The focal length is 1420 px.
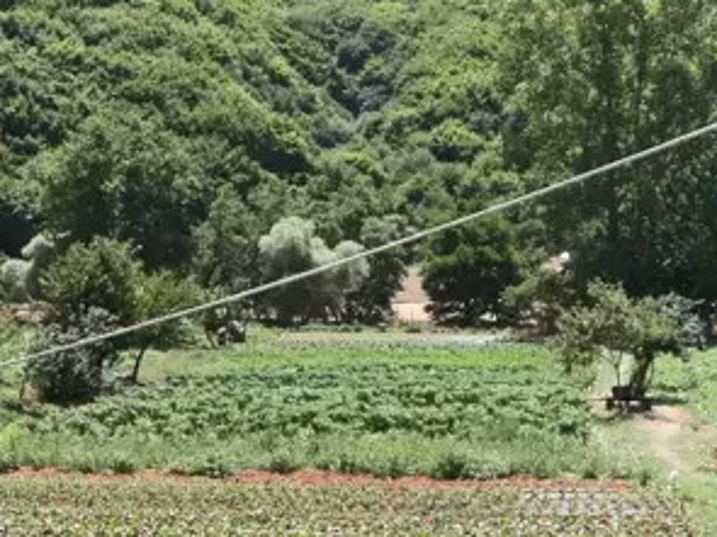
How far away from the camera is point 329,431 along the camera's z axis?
30388 millimetres

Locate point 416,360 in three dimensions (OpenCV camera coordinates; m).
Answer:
(1.77, 2.82, 43.40)

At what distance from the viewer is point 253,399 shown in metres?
33.8

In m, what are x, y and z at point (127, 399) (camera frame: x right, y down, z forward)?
(-5.49, 3.12, 33.52)

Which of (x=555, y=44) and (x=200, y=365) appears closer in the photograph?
(x=200, y=365)

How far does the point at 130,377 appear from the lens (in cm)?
3843

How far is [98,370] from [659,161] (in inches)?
1047

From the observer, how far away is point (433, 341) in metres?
50.9

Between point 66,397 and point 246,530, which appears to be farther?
point 66,397

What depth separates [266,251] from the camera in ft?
198

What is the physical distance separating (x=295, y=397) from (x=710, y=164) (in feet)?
85.1

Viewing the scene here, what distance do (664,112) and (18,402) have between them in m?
28.4

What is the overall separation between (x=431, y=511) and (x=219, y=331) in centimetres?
2885

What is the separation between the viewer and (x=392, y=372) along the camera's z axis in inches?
1552

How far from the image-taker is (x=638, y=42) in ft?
175

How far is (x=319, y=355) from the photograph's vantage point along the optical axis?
45055 millimetres

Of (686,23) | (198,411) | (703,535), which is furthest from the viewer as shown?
(686,23)

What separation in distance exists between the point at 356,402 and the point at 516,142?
26259 millimetres

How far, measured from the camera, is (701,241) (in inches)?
2080

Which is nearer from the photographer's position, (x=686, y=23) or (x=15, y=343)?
(x=15, y=343)

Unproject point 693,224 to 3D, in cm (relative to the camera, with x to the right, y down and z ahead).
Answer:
(1241, -162, 5318)

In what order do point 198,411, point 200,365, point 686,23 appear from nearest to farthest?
point 198,411, point 200,365, point 686,23

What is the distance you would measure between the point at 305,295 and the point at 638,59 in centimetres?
1610
